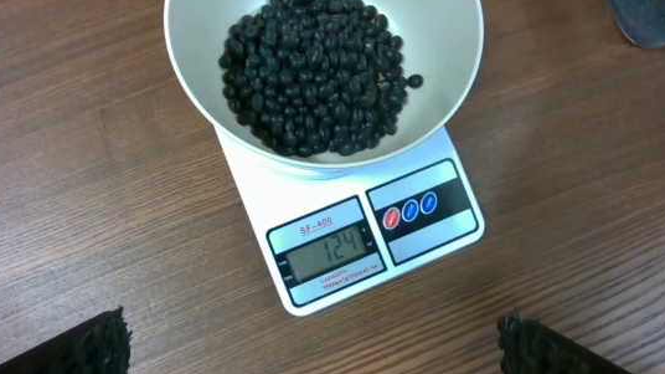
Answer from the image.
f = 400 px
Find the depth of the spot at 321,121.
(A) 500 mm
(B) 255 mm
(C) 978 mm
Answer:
(B)
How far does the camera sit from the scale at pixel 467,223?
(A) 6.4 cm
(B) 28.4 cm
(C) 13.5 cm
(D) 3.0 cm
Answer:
(B)
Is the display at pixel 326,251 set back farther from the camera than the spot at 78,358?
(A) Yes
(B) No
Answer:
(A)
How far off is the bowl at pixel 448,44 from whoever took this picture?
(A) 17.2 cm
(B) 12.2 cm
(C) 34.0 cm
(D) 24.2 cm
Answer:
(D)
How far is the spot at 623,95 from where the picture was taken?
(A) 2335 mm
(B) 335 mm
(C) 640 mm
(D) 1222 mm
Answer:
(B)
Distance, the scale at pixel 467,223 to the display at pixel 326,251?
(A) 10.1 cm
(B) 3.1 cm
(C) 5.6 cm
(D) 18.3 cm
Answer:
(A)
